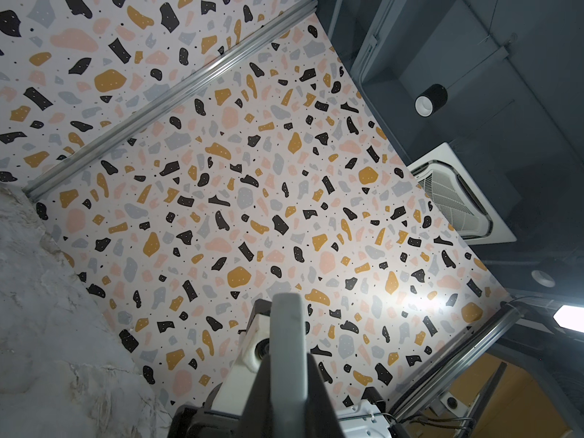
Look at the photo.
**Question:** Is pixel column 85, row 30 nearer to the camera than pixel column 43, row 195, or the other way round? Return JSON.
**Answer:** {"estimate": "pixel column 85, row 30"}

**Question:** From the camera's point of view, which is nearer: pixel column 117, row 146 or pixel column 26, row 250? Return JSON.
**Answer:** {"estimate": "pixel column 26, row 250"}

**Question:** depth from camera for pixel column 319, row 115
In cm, please. Roughly is fine. Return JSON.
**Answer:** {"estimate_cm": 80}

**Question:** So how far away from us is pixel column 259, row 96 in this picture? In cm, please. Roughly is fine. Return JSON.
**Answer:** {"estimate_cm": 77}

**Question:** Please report the distance between the lens and pixel column 352, row 363. In cm, please. Roughly is fine. Return JSON.
**Answer:** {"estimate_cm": 70}

